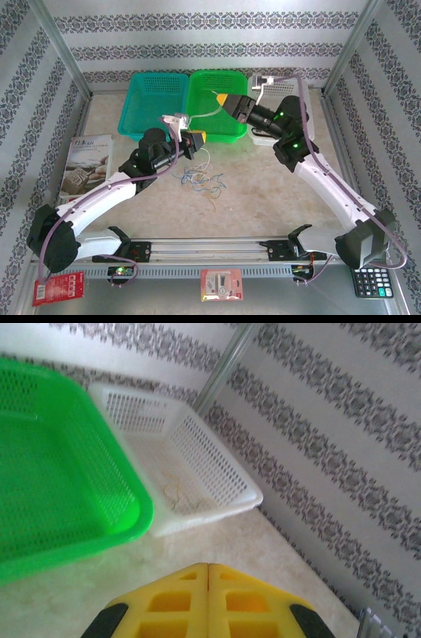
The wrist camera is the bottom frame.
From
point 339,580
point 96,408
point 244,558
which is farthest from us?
point 339,580

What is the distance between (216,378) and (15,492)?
1.996ft

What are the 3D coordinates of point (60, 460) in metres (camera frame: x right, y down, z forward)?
(-0.255, -0.038, 0.450)

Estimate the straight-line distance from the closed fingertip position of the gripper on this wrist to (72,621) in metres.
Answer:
0.29

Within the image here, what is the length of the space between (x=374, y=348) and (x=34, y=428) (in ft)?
2.33

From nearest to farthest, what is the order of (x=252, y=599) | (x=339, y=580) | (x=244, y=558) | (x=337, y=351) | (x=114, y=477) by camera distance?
(x=252, y=599) → (x=114, y=477) → (x=244, y=558) → (x=337, y=351) → (x=339, y=580)

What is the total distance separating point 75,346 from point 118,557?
15.67 inches

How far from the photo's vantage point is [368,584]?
24.69 inches

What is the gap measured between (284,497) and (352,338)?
0.41 meters

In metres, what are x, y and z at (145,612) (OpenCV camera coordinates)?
(-0.014, 0.031, 0.061)

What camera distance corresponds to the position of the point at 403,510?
1.851ft

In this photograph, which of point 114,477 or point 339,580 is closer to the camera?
point 114,477

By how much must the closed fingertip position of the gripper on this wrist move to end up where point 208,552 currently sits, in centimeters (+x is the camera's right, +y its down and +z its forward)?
(0.3, 9.8, 39.8)

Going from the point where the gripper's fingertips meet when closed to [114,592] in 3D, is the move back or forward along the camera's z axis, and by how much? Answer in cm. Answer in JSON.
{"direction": "forward", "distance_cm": 25.5}

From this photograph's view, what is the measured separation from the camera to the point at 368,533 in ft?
2.01

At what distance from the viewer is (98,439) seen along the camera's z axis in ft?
1.41

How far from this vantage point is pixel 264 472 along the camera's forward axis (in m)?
0.76

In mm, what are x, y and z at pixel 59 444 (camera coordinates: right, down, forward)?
(-270, -70, 474)

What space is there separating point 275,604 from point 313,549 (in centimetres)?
70.8

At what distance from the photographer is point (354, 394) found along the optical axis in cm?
58.9

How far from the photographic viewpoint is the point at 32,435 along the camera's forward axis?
455 millimetres

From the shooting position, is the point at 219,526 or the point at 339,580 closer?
the point at 219,526

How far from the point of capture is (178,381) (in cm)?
72.1

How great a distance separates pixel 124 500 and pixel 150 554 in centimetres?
10.2

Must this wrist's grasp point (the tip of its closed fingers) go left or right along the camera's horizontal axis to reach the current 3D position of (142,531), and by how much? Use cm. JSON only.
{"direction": "left", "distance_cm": 8.1}

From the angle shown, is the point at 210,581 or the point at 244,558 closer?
the point at 210,581

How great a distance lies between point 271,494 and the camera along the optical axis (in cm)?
75.2
